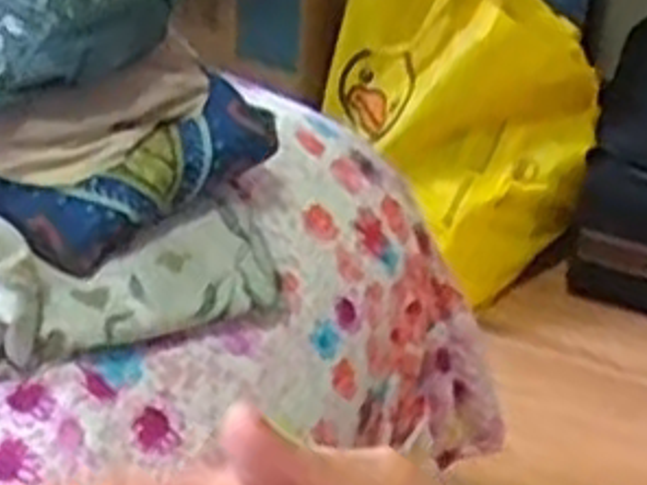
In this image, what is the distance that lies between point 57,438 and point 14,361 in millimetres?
46

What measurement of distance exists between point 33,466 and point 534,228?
0.946m

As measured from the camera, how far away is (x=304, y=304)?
2.559 feet

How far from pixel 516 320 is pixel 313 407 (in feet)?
2.579

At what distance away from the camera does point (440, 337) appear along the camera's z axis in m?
0.990

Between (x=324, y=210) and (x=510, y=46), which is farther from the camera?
(x=510, y=46)

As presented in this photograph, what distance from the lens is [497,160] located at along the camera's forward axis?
5.072 ft

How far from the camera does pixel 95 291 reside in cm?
69.5

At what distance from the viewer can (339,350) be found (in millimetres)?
796

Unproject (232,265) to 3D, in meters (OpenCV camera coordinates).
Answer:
(-0.051, 0.013, 0.735)

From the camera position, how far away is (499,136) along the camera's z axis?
151.7 centimetres

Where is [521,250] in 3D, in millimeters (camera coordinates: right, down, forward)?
(232, 9, 1504)

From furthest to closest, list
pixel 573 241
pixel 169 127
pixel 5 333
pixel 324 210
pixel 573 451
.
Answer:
pixel 573 241, pixel 573 451, pixel 324 210, pixel 169 127, pixel 5 333

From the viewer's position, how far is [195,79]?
0.760m

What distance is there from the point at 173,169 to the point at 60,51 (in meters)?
0.094

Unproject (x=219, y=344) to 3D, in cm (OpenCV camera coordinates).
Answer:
(-5.7, 5.6, 71.9)

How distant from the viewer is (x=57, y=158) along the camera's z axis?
69.3cm

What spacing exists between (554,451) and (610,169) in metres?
0.335

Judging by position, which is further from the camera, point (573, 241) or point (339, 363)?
point (573, 241)

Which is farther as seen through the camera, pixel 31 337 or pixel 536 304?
pixel 536 304

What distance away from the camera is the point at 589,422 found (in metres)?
1.341

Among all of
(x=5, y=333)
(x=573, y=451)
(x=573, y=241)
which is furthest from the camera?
(x=573, y=241)

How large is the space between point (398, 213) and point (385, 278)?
0.071 metres
